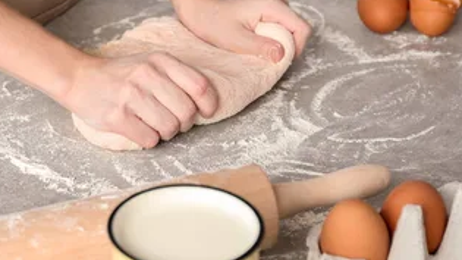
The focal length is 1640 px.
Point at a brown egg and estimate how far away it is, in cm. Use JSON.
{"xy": [355, 234], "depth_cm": 104.0}
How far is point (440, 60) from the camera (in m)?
1.35
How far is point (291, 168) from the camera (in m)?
1.19
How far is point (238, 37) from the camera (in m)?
1.35
